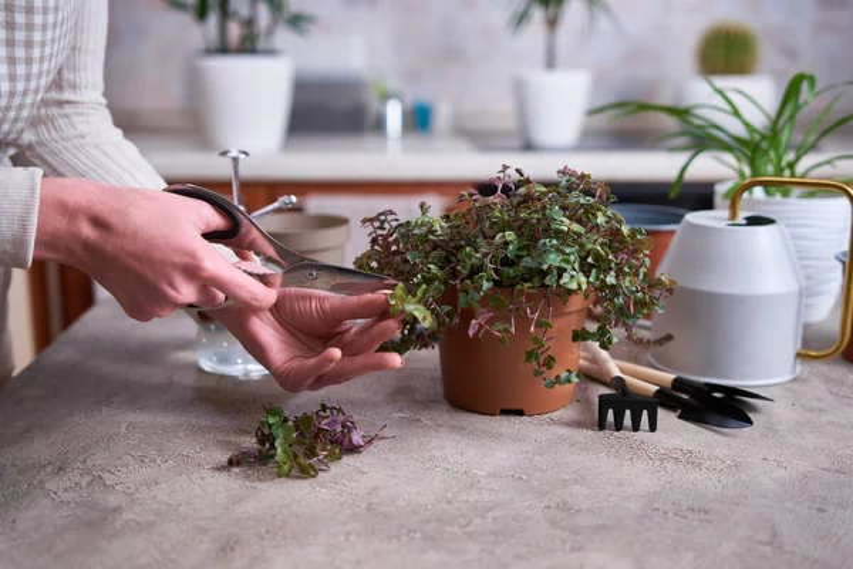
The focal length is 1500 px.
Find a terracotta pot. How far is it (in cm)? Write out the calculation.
Location: (506, 364)
Edge pixels: (444, 386), (579, 344)
Apparent size = √((579 − 444)² + (386 − 344)²) = 141 px
Real size ≈ 10.8 cm
Distance = focal length × real size ÷ apparent size = 1500 × 10.8 ÷ 141 = 114.9 cm
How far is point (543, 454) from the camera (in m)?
1.077
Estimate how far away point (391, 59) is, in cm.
279.2
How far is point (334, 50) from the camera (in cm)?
266.2
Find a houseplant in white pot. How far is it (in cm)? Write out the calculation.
Location: (731, 76)
Edge pixels: (720, 23), (742, 134)
Apparent size = √((742 − 720)² + (134 − 23)²) = 113 px
Real size ≈ 19.1 cm
Distance = focal length × real size ÷ apparent size = 1500 × 19.1 ÷ 113 = 253.5 cm
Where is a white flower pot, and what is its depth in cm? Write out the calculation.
Location: (806, 239)
Edge pixels: (731, 181), (840, 290)
Apparent size = √((840 − 731)² + (290 − 181)²) = 154 px
Real size ≈ 14.0 cm
Distance = focal length × real size ÷ apparent size = 1500 × 14.0 ÷ 154 = 136.4 cm
